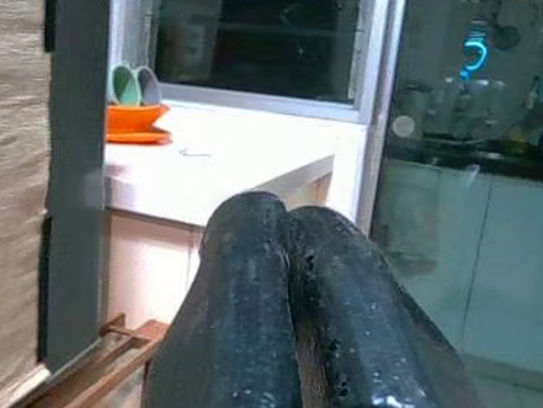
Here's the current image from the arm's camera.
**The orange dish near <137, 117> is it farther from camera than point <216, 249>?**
yep

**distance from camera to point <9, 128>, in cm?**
Depth: 38.3 cm.

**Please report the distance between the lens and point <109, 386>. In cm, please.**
I'd say 55.4 cm.

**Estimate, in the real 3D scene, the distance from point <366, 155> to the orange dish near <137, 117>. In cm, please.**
Straight line: 43.6 cm.

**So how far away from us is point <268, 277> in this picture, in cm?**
It's 7.2 cm away.

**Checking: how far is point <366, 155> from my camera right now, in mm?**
I'd say 1107 mm.

